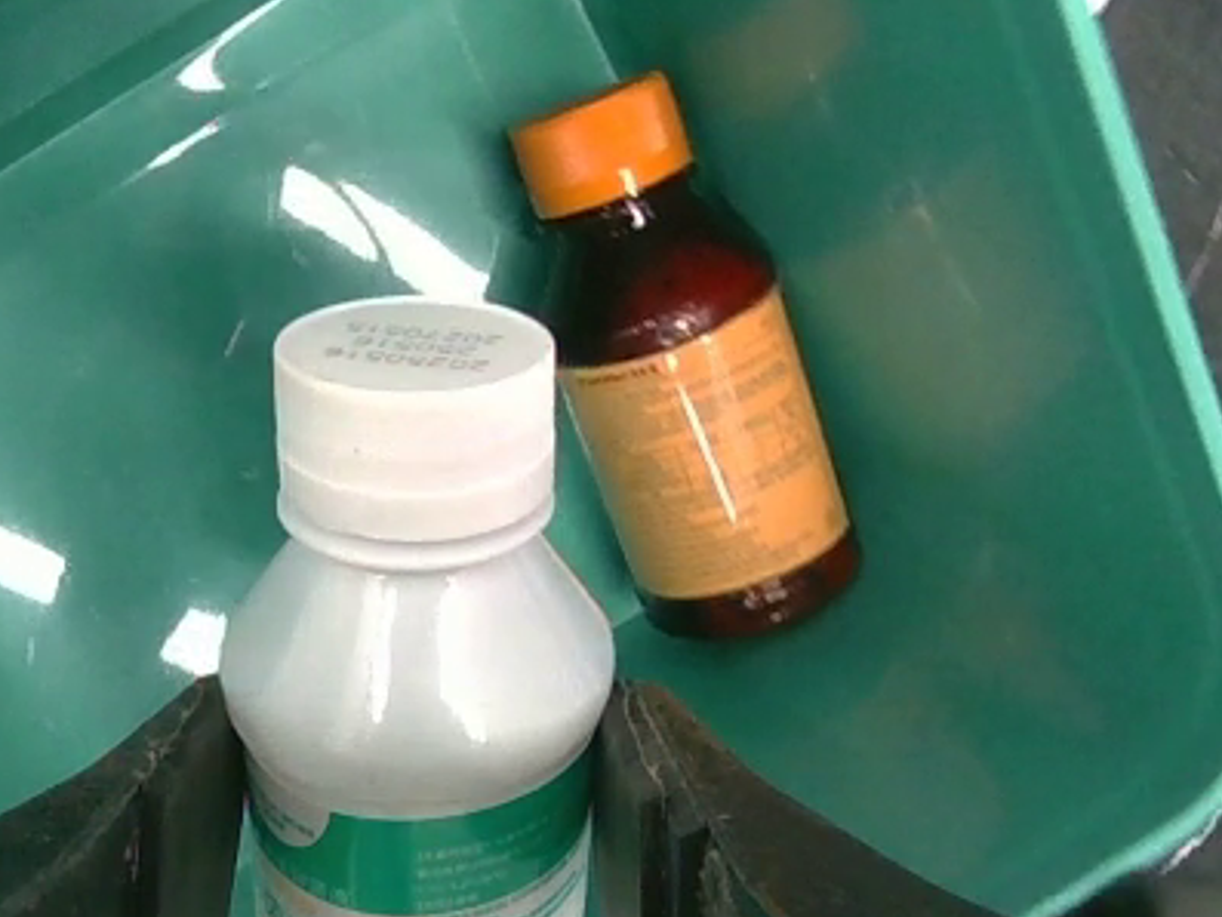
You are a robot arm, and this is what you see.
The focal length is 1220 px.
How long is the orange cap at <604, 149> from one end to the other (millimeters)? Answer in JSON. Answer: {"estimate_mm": 27}
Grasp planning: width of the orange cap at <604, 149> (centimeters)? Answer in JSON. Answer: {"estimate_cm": 1.6}
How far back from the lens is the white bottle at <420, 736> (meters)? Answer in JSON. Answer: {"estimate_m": 0.120}
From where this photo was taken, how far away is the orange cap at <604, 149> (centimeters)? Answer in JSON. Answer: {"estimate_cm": 20.2}
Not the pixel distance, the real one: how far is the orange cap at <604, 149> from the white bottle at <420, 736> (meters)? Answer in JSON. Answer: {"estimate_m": 0.121}
